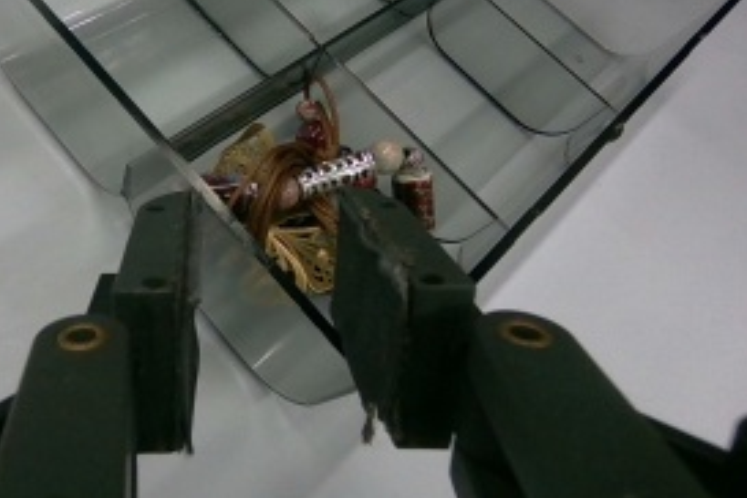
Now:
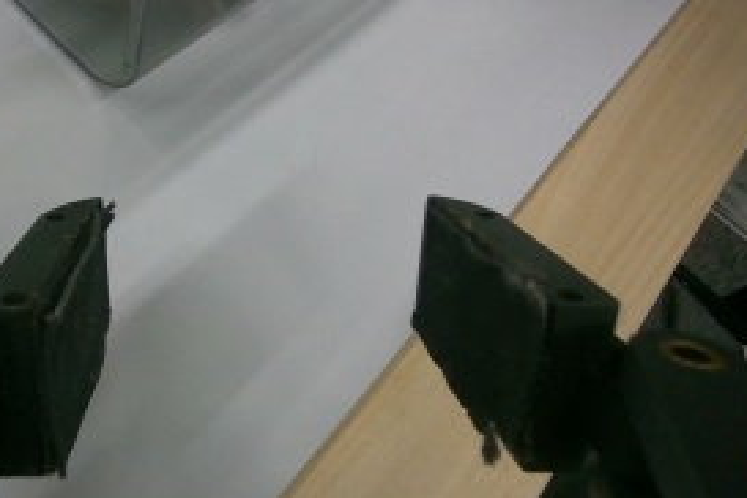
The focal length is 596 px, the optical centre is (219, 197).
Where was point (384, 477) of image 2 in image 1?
out of view
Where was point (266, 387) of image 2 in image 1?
out of view
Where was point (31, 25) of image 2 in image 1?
hidden
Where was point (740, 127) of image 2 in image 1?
out of view
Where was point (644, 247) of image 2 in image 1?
out of view
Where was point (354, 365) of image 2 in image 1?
out of view
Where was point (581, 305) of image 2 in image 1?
on the gripper
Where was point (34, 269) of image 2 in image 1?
on the gripper
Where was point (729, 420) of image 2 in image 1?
on the gripper
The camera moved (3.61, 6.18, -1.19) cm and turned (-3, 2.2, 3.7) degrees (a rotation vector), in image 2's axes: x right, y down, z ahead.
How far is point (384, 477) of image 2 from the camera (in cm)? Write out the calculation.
In image 1: out of view, so can't triangulate
Depth by eye ≈ 14.1 cm
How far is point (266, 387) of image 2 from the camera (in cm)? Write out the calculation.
In image 1: out of view, so can't triangulate
Depth by eye ≈ 12.6 cm
